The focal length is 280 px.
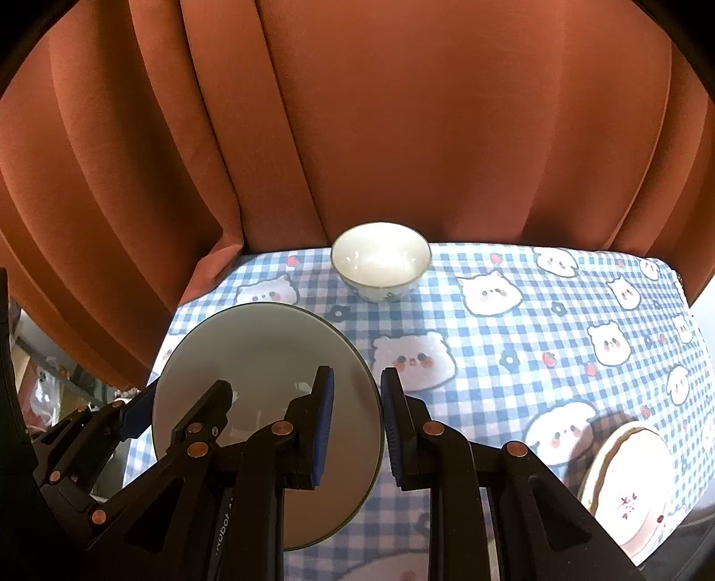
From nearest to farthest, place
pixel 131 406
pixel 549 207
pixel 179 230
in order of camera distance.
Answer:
pixel 131 406 → pixel 549 207 → pixel 179 230

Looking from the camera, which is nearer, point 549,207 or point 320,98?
point 320,98

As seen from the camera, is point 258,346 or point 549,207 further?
point 549,207

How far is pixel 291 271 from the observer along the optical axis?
0.421 metres

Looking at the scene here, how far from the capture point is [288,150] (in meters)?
0.292

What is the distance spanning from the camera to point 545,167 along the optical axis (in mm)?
295

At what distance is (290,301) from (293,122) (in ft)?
0.793

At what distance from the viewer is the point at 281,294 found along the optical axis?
392 mm

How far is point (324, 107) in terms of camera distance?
257 mm

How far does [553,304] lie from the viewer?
34.2cm

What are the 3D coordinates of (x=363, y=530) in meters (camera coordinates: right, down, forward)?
(0.008, 0.212, 0.197)

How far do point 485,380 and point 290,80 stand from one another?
1.344ft

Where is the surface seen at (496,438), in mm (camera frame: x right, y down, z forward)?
(151, 140, 241)

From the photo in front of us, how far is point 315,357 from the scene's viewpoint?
13.2cm

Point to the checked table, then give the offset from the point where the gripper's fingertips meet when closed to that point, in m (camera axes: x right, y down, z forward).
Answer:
[514, 340], offset (0.207, 0.007, 0.184)

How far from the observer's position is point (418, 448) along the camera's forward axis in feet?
0.238

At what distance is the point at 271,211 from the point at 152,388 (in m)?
0.311

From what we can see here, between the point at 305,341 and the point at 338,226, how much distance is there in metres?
0.314
